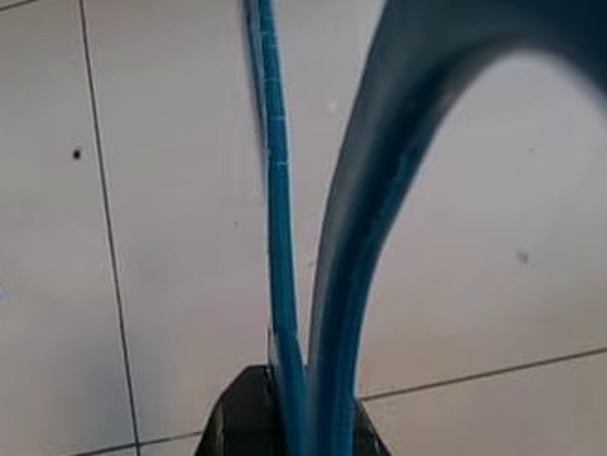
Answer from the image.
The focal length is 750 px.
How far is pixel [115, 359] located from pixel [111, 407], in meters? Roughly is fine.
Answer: 0.05
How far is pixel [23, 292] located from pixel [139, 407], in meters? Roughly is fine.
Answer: 0.19
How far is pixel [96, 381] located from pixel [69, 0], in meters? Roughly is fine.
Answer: 0.48
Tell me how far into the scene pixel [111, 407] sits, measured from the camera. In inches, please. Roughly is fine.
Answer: 28
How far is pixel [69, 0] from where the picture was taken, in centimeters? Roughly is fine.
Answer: 92
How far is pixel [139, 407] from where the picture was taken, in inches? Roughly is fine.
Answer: 28
